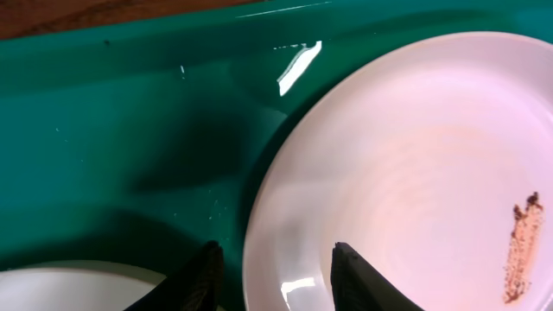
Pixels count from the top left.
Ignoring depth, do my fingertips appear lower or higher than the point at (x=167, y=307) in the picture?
Higher.

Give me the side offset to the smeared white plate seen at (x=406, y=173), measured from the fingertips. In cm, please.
Right 6.1 cm.

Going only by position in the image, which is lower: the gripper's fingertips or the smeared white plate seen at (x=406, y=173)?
The gripper's fingertips.

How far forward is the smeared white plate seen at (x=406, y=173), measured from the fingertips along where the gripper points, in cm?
Around 4.3 cm.

